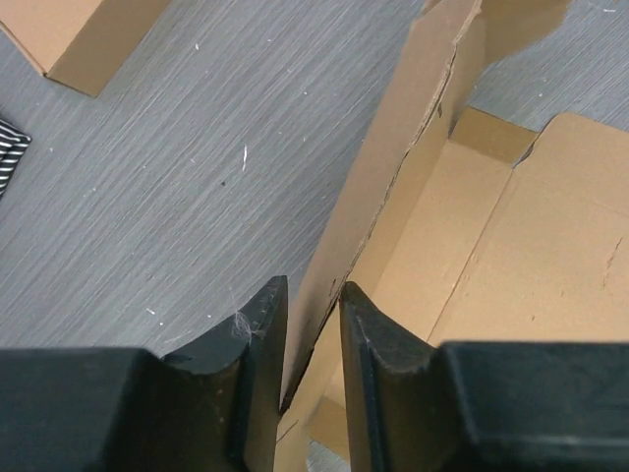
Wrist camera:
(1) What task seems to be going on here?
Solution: The gripper seems to be handling or folding a cardboard box.
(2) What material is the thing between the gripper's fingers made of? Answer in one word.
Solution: Cardboard
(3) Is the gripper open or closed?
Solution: The gripper is mostly closed, with only a narrow gap between its fingers.
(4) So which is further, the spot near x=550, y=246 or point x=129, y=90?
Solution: point x=129, y=90
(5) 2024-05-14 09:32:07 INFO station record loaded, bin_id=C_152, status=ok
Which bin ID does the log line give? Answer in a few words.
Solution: Bin ID C_152
